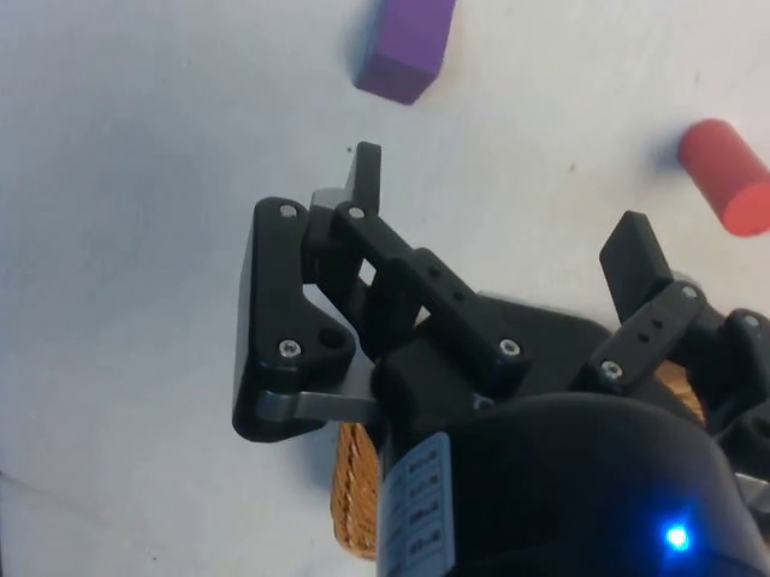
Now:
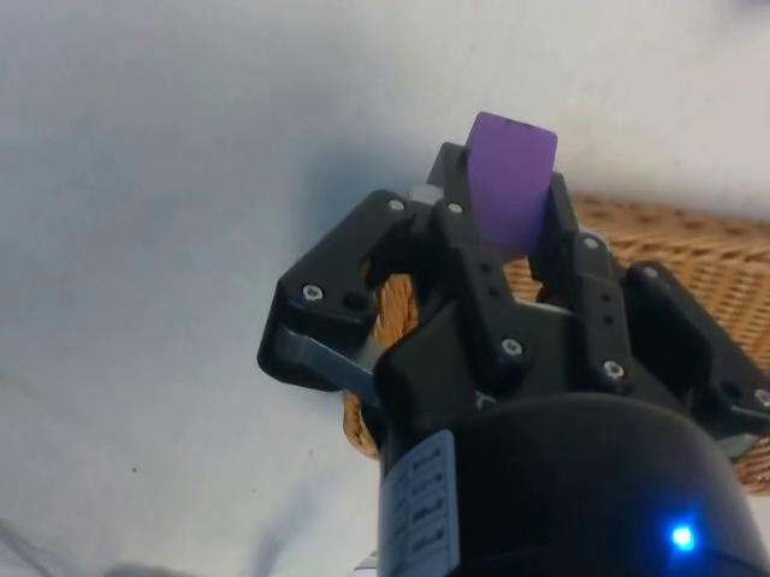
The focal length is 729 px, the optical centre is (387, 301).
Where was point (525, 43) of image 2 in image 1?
[476, 213]
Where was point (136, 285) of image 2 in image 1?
[153, 408]
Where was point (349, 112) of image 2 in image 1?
hidden
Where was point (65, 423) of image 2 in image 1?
[95, 519]
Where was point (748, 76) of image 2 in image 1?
[676, 228]
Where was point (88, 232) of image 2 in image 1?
[109, 369]
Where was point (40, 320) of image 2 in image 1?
[70, 438]
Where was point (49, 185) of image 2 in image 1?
[75, 335]
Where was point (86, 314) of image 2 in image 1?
[110, 432]
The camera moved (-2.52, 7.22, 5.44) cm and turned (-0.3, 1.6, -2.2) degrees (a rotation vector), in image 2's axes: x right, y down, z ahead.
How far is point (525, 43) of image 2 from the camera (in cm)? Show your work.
Same point in image 1: (476, 213)
Lens distortion: small
Corrected for the turn = (476, 213) rotated by (0.3, -1.6, 2.2) degrees = (459, 212)
Parallax in y = 212 - 43 = 169 px
Pixels from centre = 212 - 301 = -89 px
Depth = (focal length * move down - pixels from centre * move ahead) / parallax = (729 * 7.22 - (-89) * 5.44) / 169 = (5263.38 - (-484.16)) / 169 = 5747.54 / 169 = 34.0 cm
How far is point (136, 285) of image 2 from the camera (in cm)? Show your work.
Same point in image 1: (153, 408)
Lens distortion: small
Corrected for the turn = (153, 408) rotated by (0.3, -1.6, 2.2) degrees = (127, 396)
Parallax in y = 396 - 285 = 111 px
Pixels from centre = 396 - 301 = 95 px
Depth = (focal length * move down - pixels from centre * move ahead) / parallax = (729 * 7.22 - 95 * 5.44) / 111 = (5263.38 - 516.8) / 111 = 4746.58 / 111 = 42.8 cm
